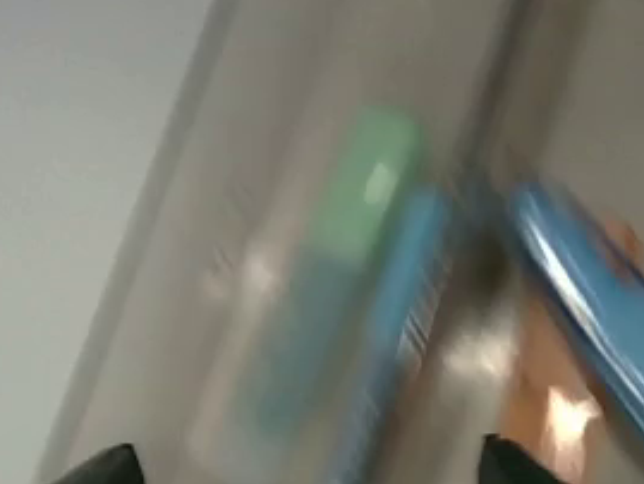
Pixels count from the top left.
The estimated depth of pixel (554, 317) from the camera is 23.7 centimetres.
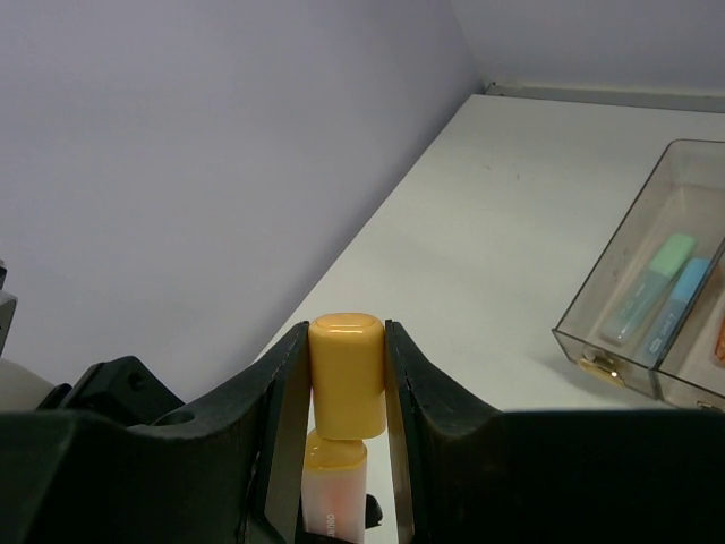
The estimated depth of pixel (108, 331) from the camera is 54.7 centimetres.
